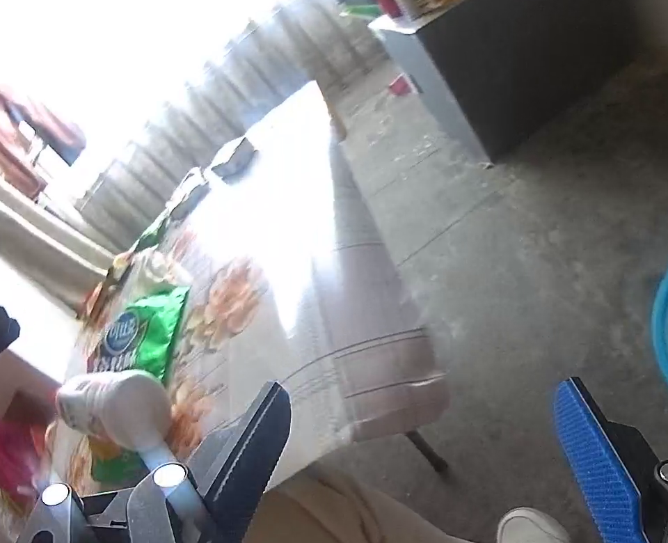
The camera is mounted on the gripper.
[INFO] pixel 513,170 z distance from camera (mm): 907
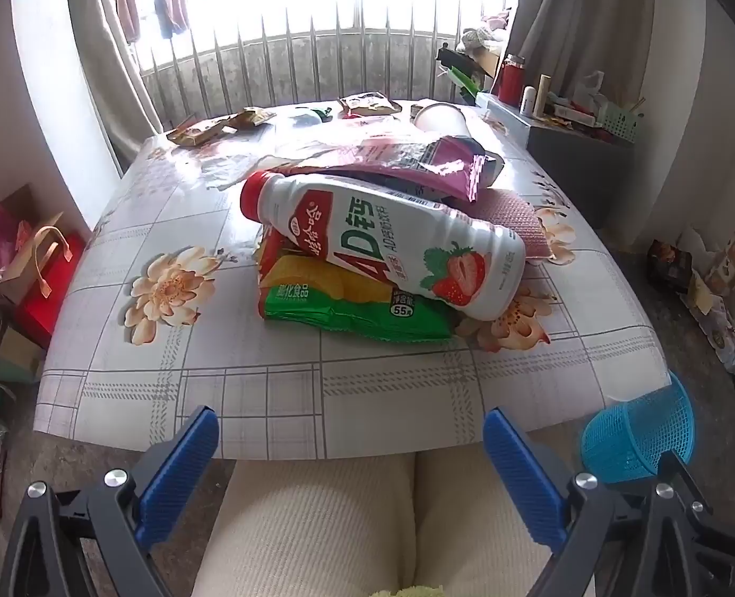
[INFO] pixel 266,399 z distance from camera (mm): 185
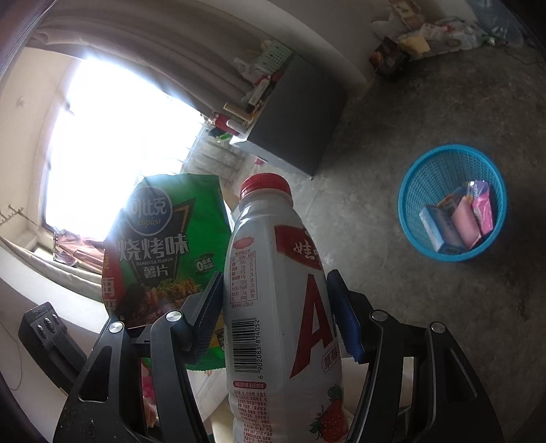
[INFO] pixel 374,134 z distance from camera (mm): 793
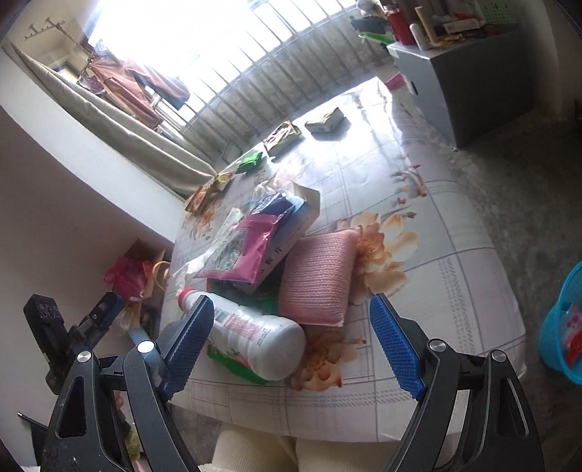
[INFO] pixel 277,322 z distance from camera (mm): 195
